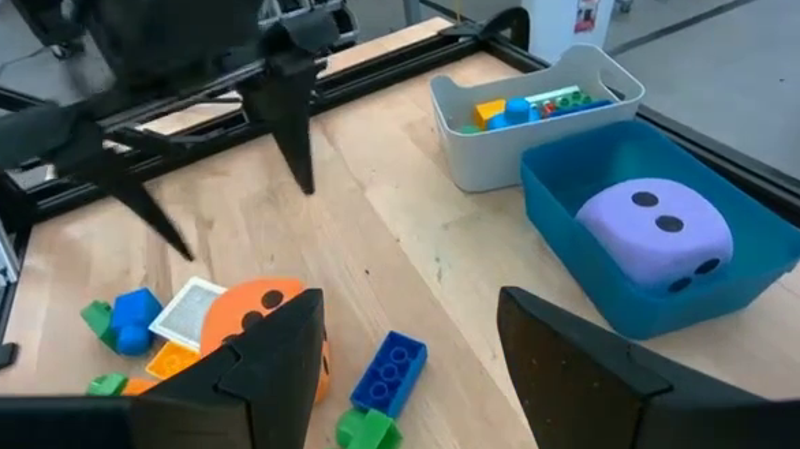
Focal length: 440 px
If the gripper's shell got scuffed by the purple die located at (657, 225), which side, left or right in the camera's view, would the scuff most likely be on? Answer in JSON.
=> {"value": "right"}
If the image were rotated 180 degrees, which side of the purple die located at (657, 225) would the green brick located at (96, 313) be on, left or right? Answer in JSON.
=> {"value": "right"}
